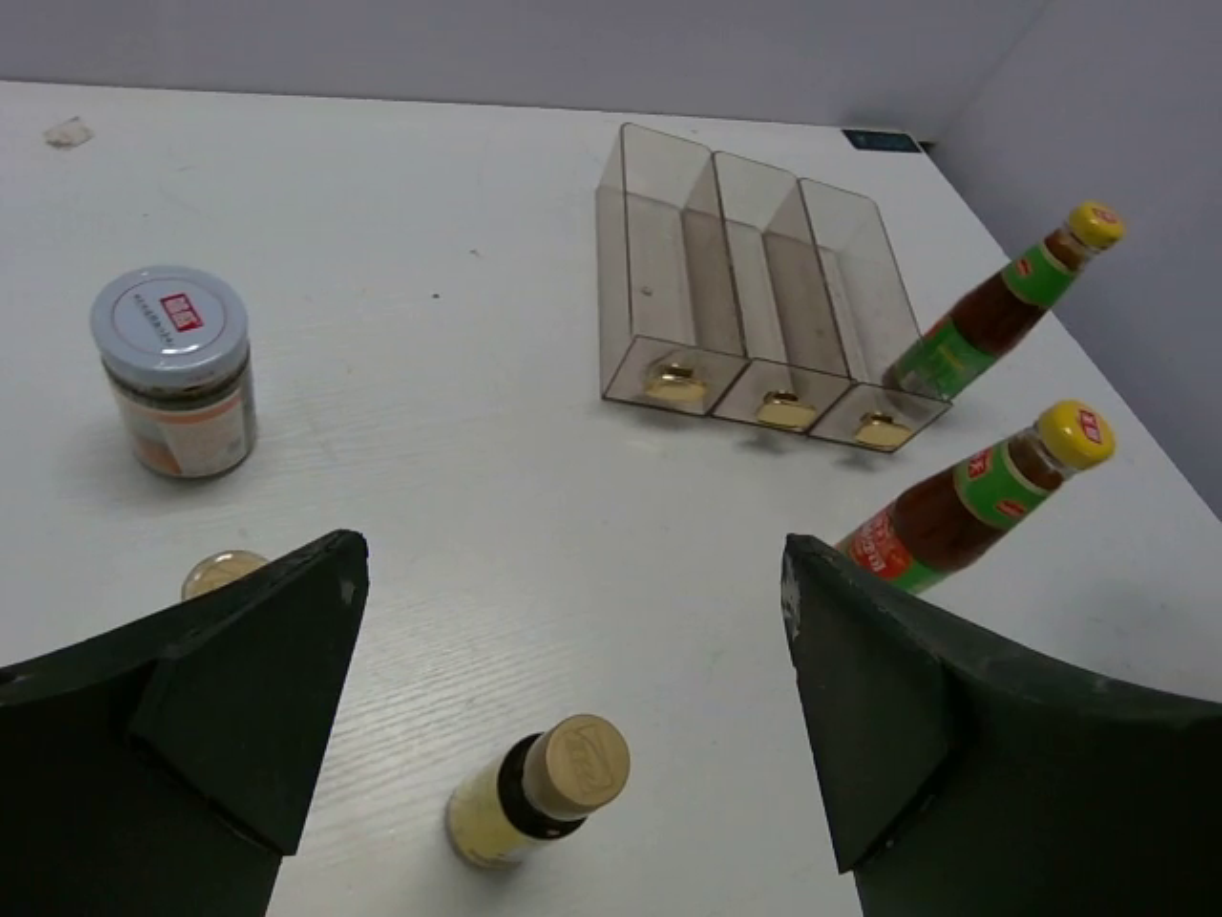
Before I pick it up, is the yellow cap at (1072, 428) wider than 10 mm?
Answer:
yes
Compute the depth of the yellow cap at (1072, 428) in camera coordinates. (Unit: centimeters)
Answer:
About 33.6 cm.
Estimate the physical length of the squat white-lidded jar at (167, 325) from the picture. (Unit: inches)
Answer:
4.1 in end to end.
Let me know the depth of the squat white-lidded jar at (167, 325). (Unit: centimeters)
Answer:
Looks like 32.2 cm.
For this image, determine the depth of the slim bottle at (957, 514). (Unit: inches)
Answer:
It's about 15.2 in away.
